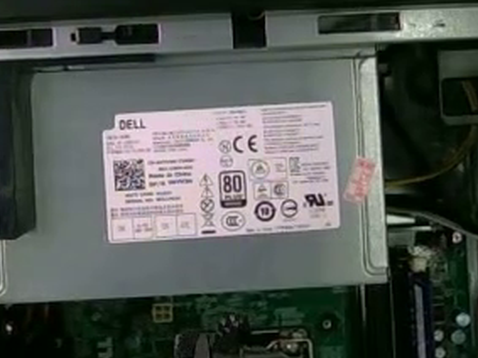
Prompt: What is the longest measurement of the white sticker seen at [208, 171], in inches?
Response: 3.0 inches.

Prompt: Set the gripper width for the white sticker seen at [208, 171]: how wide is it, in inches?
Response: 1.7 inches.

